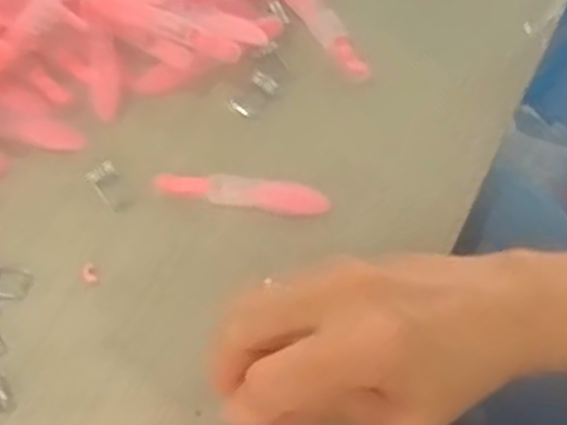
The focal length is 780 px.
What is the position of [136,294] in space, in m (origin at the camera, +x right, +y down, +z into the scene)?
(-0.063, 0.036, 0.334)

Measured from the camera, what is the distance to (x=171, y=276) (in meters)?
0.338

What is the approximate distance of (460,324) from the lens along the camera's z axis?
0.905 feet

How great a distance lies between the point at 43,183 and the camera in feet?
1.140

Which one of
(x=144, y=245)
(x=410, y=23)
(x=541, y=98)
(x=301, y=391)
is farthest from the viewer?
(x=541, y=98)

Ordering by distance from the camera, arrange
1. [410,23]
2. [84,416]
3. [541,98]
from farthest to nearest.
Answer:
[541,98] → [410,23] → [84,416]

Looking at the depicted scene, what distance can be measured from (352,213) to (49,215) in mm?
137

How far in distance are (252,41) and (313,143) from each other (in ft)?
0.186

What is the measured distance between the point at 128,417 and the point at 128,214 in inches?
3.54

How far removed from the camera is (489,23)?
0.402 m

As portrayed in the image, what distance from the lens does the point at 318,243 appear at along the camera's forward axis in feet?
1.152

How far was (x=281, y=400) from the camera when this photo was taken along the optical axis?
260 millimetres

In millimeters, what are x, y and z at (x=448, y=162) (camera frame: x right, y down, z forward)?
(77, -23, 368)

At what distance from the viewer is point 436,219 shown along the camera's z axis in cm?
35.8

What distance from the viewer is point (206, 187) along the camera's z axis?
0.346m

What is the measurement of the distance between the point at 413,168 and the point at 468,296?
0.320ft

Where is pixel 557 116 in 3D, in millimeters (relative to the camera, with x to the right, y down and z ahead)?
(410, -144, 1196)

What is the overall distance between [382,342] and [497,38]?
204mm

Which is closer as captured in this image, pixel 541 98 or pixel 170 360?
pixel 170 360

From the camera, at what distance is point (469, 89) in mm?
385

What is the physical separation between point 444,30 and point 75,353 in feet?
0.784

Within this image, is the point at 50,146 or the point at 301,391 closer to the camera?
the point at 301,391
